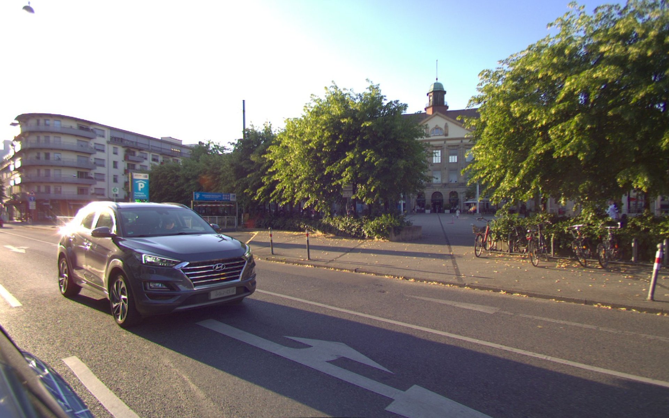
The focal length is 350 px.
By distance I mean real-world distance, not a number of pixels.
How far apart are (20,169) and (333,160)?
71.5 m

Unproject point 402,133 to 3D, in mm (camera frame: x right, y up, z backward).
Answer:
(3358, 3319, -15890)

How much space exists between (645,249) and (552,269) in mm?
2934

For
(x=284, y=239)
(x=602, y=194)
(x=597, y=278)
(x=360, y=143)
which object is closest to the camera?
(x=597, y=278)

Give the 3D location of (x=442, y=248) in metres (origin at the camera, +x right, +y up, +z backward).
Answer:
(4.27, -1.49, -13.13)

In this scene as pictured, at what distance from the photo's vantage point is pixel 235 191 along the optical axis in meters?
28.3

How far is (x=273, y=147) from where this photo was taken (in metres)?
22.4

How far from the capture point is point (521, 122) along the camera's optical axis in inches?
426

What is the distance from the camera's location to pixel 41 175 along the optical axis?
197 ft

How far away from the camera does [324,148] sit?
1733cm

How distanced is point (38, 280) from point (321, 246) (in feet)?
30.7

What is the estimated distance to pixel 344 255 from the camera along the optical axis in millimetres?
12169

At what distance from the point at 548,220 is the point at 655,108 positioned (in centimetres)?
392

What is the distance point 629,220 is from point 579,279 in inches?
169

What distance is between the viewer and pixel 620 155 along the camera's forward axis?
9.20m

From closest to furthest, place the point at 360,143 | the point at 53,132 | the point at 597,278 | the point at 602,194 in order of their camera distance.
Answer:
the point at 597,278 → the point at 602,194 → the point at 360,143 → the point at 53,132

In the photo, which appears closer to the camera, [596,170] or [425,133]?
[596,170]

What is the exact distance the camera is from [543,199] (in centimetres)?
1180

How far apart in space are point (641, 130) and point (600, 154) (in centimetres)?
125

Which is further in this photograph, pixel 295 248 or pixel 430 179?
pixel 430 179

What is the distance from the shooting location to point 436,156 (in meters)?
16.5

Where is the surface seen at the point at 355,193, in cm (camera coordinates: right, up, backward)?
(147, 78, -1906)

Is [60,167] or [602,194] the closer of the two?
[602,194]
